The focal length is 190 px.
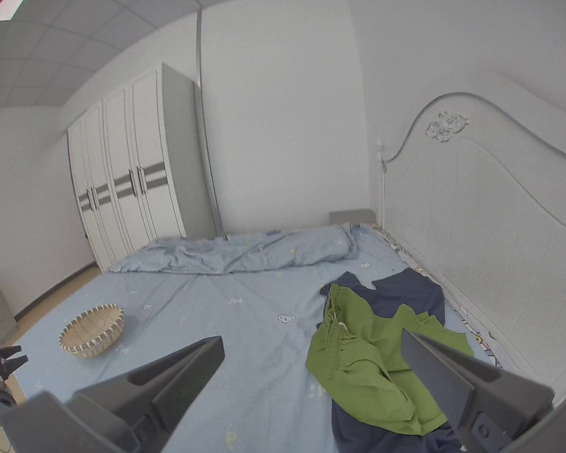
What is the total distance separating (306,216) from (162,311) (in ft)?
4.826

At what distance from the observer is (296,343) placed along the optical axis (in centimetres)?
45.2

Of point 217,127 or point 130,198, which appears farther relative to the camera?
point 217,127

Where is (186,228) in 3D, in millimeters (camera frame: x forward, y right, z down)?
(1561, -815, 12)

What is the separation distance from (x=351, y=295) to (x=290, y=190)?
143.4cm

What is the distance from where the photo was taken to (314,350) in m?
0.396

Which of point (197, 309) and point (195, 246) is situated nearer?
point (197, 309)

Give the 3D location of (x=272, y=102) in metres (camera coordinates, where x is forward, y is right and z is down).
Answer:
(1.639, -0.122, -1.148)

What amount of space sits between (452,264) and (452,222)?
0.458ft

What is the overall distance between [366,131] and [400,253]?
4.146ft

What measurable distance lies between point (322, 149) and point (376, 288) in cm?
142.4

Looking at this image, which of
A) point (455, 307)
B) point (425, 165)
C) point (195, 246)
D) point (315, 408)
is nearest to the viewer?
point (315, 408)

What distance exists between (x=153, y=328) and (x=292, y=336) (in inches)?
19.32

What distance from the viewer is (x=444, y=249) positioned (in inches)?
20.66

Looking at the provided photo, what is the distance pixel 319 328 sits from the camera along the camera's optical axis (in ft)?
1.559

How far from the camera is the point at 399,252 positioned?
31.83 inches

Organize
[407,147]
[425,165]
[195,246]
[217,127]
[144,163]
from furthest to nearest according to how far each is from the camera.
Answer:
[217,127] > [144,163] > [195,246] > [407,147] > [425,165]

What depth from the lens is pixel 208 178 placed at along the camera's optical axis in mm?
1903

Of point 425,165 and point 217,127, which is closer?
point 425,165

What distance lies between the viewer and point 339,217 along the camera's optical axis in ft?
5.193

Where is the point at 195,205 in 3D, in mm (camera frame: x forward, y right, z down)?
(1730, -806, -203)

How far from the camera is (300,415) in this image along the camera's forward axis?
26.8cm

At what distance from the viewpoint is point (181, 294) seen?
30.14 inches
